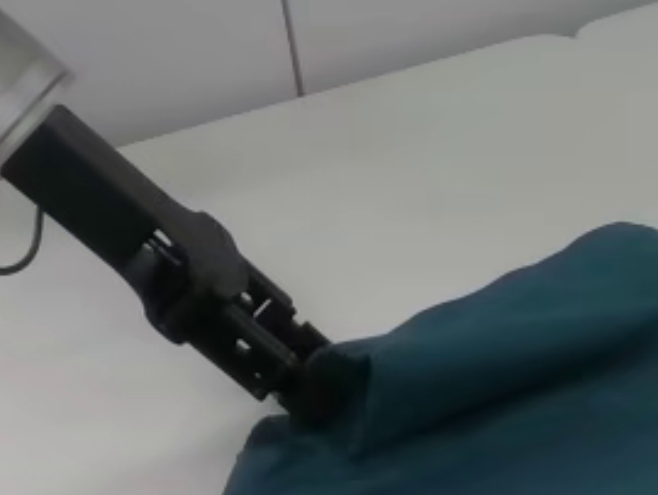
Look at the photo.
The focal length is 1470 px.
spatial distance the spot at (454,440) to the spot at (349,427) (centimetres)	3.9
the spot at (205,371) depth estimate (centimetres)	63.0
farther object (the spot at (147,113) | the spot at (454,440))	spot at (147,113)
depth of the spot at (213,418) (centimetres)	59.8
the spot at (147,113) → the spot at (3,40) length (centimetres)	37.4
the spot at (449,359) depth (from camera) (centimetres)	54.7
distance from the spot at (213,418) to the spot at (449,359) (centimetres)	10.7
